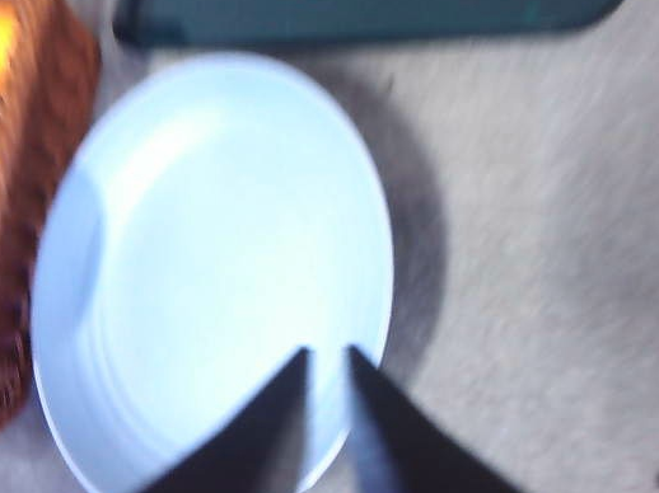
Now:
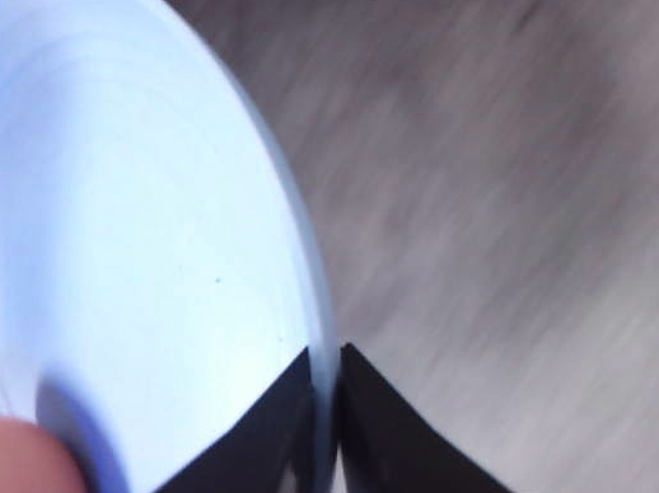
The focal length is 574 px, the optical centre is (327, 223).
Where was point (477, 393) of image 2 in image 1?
hidden
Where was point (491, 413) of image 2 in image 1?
hidden
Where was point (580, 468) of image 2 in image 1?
hidden
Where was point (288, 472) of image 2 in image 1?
on the gripper
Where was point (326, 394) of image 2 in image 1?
on the gripper
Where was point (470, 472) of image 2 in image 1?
on the gripper
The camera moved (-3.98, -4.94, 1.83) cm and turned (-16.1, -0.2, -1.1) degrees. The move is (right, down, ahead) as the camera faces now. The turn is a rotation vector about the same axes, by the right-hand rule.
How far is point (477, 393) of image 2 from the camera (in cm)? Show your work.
Match in image 1: hidden, so can't triangulate
Depth by eye: about 20.9 cm
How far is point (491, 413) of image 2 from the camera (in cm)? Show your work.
Match in image 1: hidden, so can't triangulate
Depth by eye: about 20.7 cm
